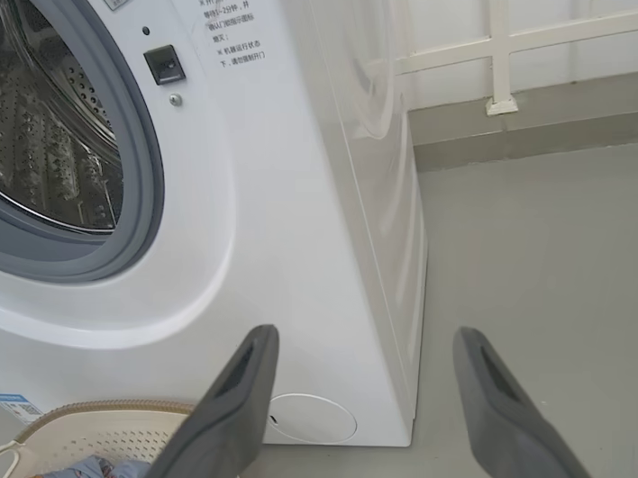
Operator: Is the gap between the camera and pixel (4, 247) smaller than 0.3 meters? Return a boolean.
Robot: false
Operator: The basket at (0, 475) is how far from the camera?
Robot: 50.6 centimeters
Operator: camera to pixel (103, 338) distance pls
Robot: 49.4 centimeters
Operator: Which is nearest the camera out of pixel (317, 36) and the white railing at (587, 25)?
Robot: pixel (317, 36)
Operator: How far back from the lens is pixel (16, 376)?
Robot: 57.5 centimeters
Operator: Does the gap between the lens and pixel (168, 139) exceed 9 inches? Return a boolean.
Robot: true
